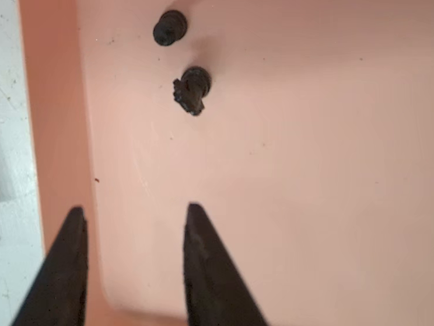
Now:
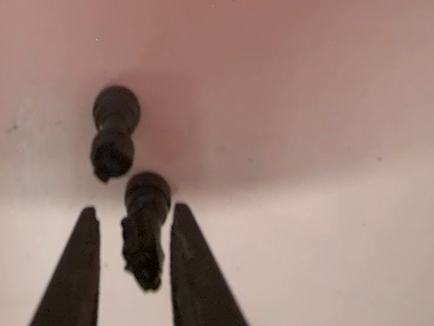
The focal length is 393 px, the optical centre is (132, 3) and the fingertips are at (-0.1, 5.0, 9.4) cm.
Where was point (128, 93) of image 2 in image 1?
[179, 12]
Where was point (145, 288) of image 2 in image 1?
[187, 110]
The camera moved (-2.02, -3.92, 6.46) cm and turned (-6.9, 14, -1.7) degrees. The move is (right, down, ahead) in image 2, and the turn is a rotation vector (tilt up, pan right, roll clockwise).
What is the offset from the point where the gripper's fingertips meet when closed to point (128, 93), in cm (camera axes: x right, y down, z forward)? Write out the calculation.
Same point in image 1: (179, 12)
Lens distortion: small
Corrected for the turn = (179, 12) rotated by (6.9, -14, 1.7) degrees = (83, -36)
Parallax in y = -36 − 93 = -129 px
Pixels from centre = -36 − 3 = -39 px
Depth = (focal length × move down − pixels from centre × move ahead) ÷ parallax = (393 × (-3.92) − (-39) × 6.46) ÷ (-129) = (-1540.56 − (-251.94)) ÷ (-129) = -1288.62 ÷ (-129) = 10.0 cm
Right of the camera ≈ -0.1 cm
Down from the camera ≈ 2.1 cm
Offset = (right, down, depth) − fingertips = (-0.1, 2.1, 10.0) − (-0.1, 5.0, 9.4) = (0.0, -2.9, 0.6) cm
Between the fingers? no
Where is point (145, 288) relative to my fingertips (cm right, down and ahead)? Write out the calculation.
Same point in image 1: (187, 110)
Lens distortion: small
Corrected for the turn = (187, 110) rotated by (6.9, -14, 1.7) degrees = (88, 60)
Parallax in y = 60 − 288 = -228 px
Pixels from centre = 60 − 3 = 57 px
Depth = (focal length × move down − pixels from centre × move ahead) ÷ parallax = (393 × (-3.92) − 57 × 6.46) ÷ (-228) = (-1540.56 − 368.22) ÷ (-228) = -1908.78 ÷ (-228) = 8.4 cm
Right of the camera ≈ 0.3 cm
Down from the camera ≈ 5.7 cm
Offset = (right, down, depth) − fingertips = (0.3, 5.7, 8.4) − (-0.1, 5.0, 9.4) = (0.4, 0.7, -1.0) cm
Between the fingers? yes
